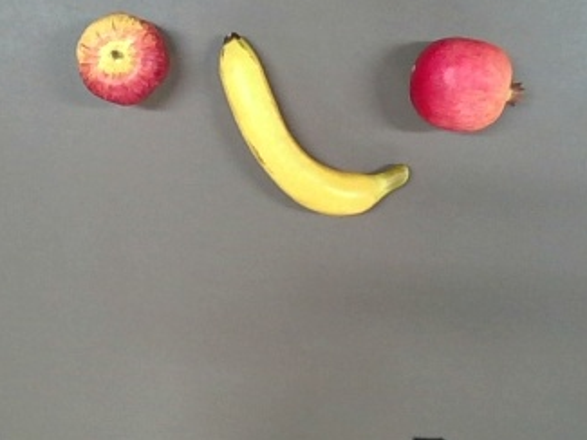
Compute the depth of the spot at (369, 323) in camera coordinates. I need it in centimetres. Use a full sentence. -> The distance from the camera to the spot at (369, 323) is 64.6 centimetres.
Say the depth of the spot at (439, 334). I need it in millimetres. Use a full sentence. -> The spot at (439, 334) sits 649 millimetres from the camera.
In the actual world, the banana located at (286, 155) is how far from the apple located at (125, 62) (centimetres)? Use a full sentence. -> The real-world distance between the banana located at (286, 155) and the apple located at (125, 62) is approximately 14.9 centimetres.
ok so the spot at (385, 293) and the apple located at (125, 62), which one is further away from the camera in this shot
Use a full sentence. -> Depth comparison of the spot at (385, 293) and the apple located at (125, 62): the farther is the spot at (385, 293).
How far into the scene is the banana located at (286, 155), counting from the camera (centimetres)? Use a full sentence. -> The estimated depth of the banana located at (286, 155) from the camera is 57.7 centimetres.
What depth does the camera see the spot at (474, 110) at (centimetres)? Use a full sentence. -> Measured from the camera, the spot at (474, 110) is 54.3 centimetres away.
